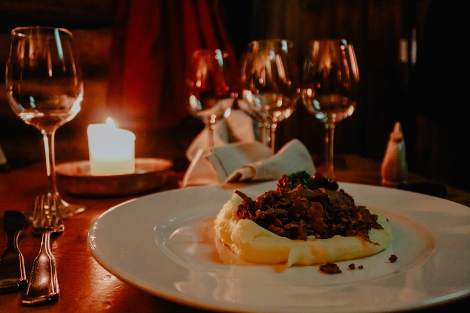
Which is farther out, the mashed potato seen at <288, 248> or the wine glass seen at <45, 89>?
The farther one is the wine glass.
Set the gripper width for the wine glass seen at <45, 89>: how wide is it in cm?
I'd put it at 8 cm.
Which of these two is the bigger thing: the wine glass seen at <45, 89>, the food on plate seen at <301, 224>?
The wine glass is physically larger.
